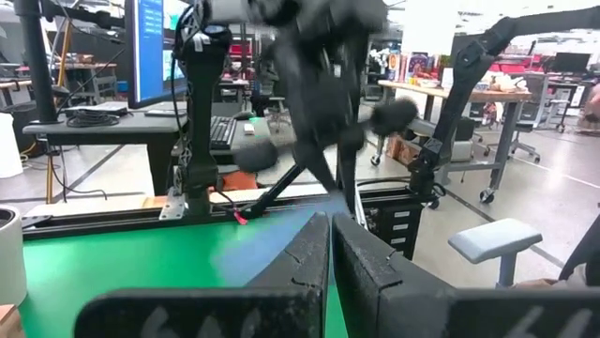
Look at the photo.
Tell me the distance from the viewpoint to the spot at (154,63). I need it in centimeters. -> The spot at (154,63) sits about 90.7 cm away.
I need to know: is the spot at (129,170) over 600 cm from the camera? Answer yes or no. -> no
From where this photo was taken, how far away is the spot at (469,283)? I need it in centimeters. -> Roughly 180.3 cm.
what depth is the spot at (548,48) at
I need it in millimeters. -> I'd estimate 4541 mm.
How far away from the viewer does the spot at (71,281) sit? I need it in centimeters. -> Approximately 51.2 cm.
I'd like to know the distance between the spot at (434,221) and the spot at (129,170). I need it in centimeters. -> Best guess: 293.7 cm.
